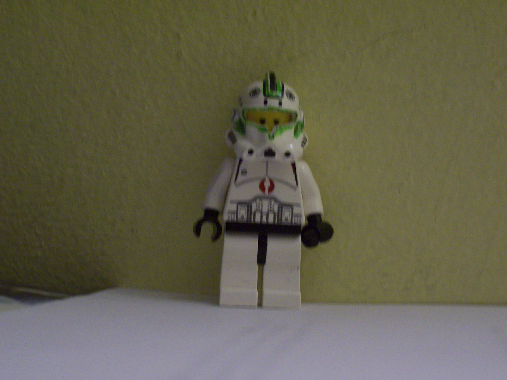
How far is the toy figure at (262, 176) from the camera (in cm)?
18.8
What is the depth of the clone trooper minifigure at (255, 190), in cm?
18.8
